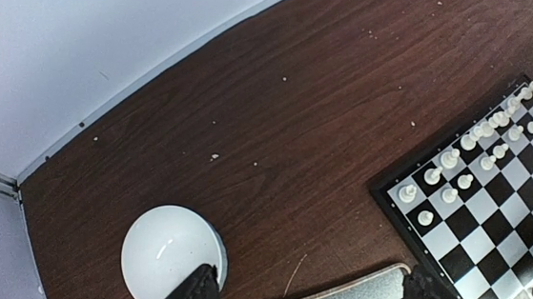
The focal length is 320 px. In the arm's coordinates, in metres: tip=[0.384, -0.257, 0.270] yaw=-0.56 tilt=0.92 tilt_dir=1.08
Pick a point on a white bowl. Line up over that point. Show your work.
White bowl: pixel (169, 241)
Where the gripper would land: (333, 276)
Error right in the picture ≈ -0.182 m
Error up in the picture ≈ 0.029 m
Picture right, in the arm's axes = (cos(yaw), sin(yaw)) = (cos(-0.56), sin(-0.56)) = (0.847, -0.531)
Picture up, in the arm's axes = (-sin(yaw), cos(yaw)) = (0.531, 0.847)
Move = error right × picture right + error up × picture up = -0.182 × (0.847, -0.531) + 0.029 × (0.531, 0.847) = (-0.139, 0.121) m
Target = tip + move = (0.384, -0.257) + (-0.139, 0.121) = (0.245, -0.136) m
Length of the move = √((-0.139)² + 0.121²) = 0.184 m
Lined up before moving (within 0.02 m)? 0.184 ≥ 0.02, so no
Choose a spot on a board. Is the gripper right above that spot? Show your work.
Board: pixel (516, 231)
Where the gripper would land: (333, 276)
Error right in the picture ≈ 0.213 m
Error up in the picture ≈ 0.027 m
Picture right, in the arm's axes = (cos(yaw), sin(yaw)) = (cos(-0.56), sin(-0.56)) = (0.847, -0.531)
Picture up, in the arm's axes = (-sin(yaw), cos(yaw)) = (0.531, 0.847)
Move = error right × picture right + error up × picture up = 0.213 × (0.847, -0.531) + 0.027 × (0.531, 0.847) = (0.195, -0.090) m
Target = tip + move = (0.384, -0.257) + (0.195, -0.090) = (0.579, -0.347) m
Length of the move = √(0.195² + (-0.090)²) = 0.215 m
Lined up (within 0.02 m)? 0.215 ≥ 0.02, so no
